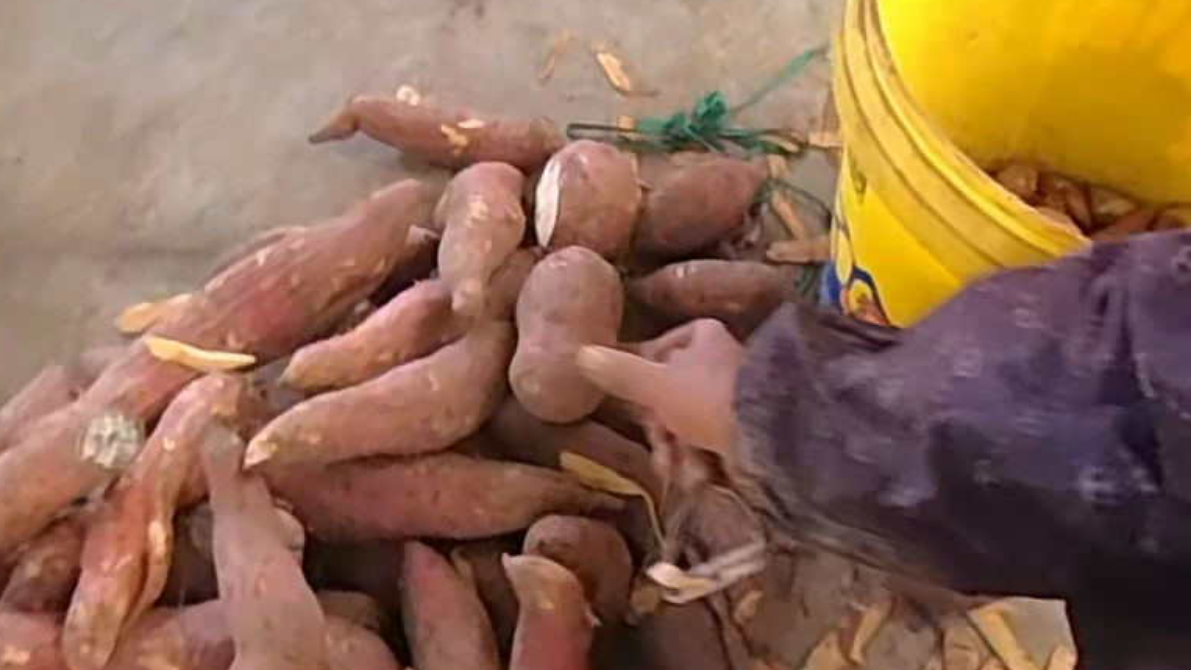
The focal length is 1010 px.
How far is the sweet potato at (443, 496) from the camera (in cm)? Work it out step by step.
Opposite edges: (276, 496), (613, 498)
Physical size ≈ 20.0 cm
Apparent size = √((613 − 276)² + (498 − 496)²) = 337 px
Distance = focal length × physical size / apparent size = 1010 × 20.0 / 337 = 59.9 cm
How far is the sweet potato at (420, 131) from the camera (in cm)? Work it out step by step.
Opposite edges: (335, 113), (550, 157)
Physical size ≈ 18.1 cm
Apparent size = √((550 − 335)² + (157 − 113)²) = 219 px
Distance = focal length × physical size / apparent size = 1010 × 18.1 / 219 = 83.5 cm
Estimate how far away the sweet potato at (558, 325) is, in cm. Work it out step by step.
Opposite edges: (578, 247), (553, 425)
Physical size ≈ 11.3 cm
Apparent size = √((578 − 553)² + (425 − 247)²) = 180 px
Distance = focal length × physical size / apparent size = 1010 × 11.3 / 180 = 63.4 cm
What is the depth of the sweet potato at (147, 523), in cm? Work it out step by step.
Opposite edges: (212, 371), (79, 669)
Physical size ≈ 18.4 cm
Apparent size = √((212 − 79)² + (669 − 371)²) = 326 px
Distance = focal length × physical size / apparent size = 1010 × 18.4 / 326 = 57.0 cm
